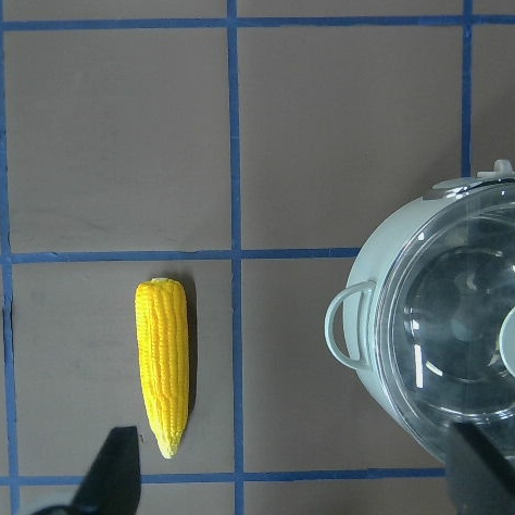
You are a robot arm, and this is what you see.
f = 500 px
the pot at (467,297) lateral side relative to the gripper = Right.
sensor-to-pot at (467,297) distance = 460 mm.
